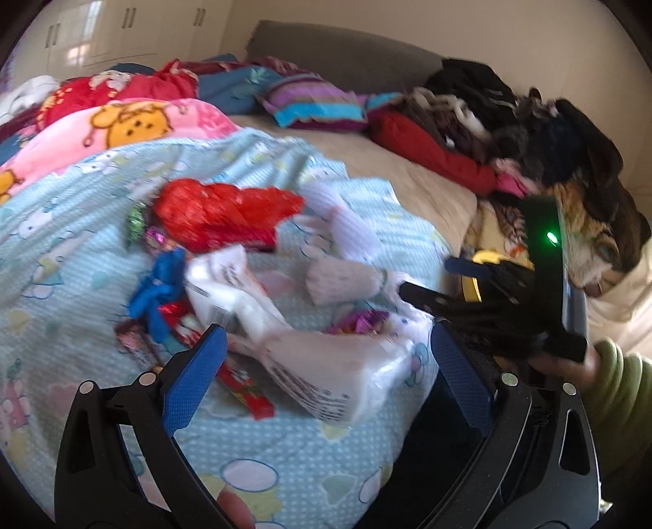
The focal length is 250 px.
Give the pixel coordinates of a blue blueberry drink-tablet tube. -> I can't answer that: there isn't a blue blueberry drink-tablet tube in the photo.
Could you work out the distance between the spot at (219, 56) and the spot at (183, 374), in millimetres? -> 1838 millimeters.
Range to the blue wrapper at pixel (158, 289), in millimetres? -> 159 millimeters.
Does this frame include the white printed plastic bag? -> Yes.
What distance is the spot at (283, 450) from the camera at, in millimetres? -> 131 millimeters.
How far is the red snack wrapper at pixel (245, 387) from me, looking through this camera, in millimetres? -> 137 millimeters.
